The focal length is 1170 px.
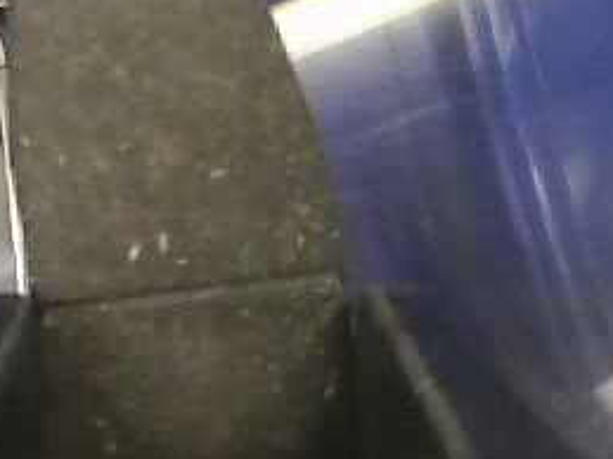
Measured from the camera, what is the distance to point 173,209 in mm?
117

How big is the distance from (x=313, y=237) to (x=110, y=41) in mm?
29

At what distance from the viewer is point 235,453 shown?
119 millimetres

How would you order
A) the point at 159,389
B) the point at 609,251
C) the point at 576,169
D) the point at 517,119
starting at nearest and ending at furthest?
1. the point at 159,389
2. the point at 609,251
3. the point at 576,169
4. the point at 517,119

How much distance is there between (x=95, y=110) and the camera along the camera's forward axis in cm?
11.8

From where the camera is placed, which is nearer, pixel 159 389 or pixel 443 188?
pixel 159 389

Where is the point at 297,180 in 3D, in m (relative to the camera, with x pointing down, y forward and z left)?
(-0.005, 0.119, 0.001)

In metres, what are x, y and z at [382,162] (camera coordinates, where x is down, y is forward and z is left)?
(-0.029, 0.505, -0.032)

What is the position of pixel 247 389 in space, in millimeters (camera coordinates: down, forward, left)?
(16, 118, 6)

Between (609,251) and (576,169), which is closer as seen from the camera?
(609,251)

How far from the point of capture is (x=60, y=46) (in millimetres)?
119

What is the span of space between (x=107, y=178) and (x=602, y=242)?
354 mm

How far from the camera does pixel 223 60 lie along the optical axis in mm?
121

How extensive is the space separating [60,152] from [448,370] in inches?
1.71

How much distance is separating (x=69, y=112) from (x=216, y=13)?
0.063ft

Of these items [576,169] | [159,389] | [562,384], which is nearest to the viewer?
[159,389]

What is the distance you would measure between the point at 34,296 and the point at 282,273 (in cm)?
2.5

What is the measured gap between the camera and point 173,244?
11.7 centimetres

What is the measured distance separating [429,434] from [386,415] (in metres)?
0.013

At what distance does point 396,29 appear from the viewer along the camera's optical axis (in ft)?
1.940

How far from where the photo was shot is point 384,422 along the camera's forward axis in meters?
0.108

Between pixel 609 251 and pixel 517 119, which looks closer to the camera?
pixel 609 251

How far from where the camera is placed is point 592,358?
0.404 meters
